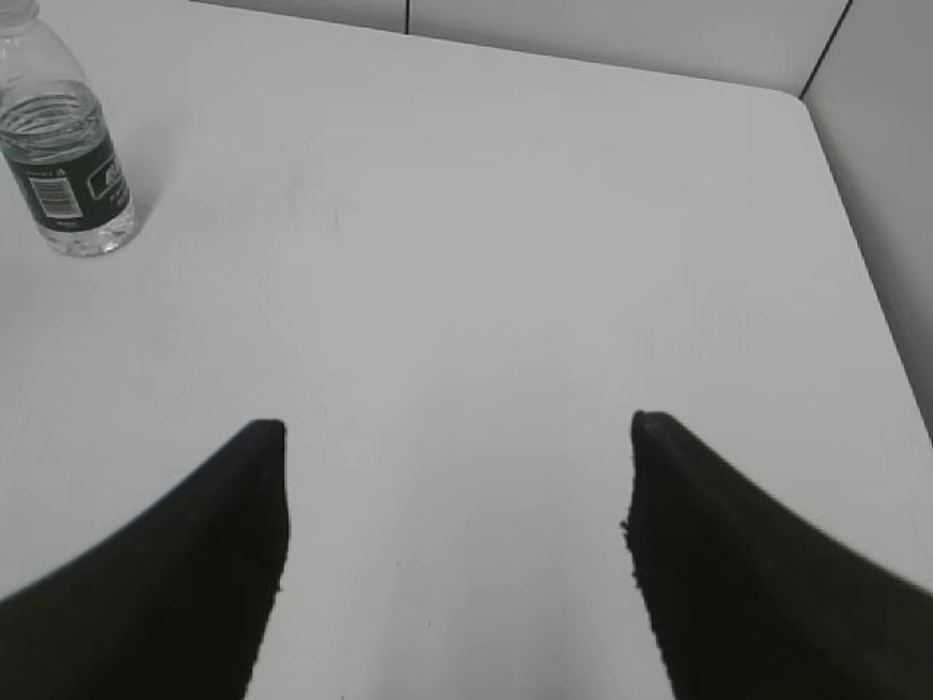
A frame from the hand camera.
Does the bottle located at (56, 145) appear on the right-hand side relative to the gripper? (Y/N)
N
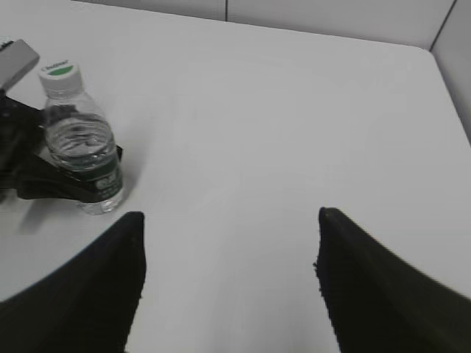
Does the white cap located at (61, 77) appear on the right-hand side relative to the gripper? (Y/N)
N
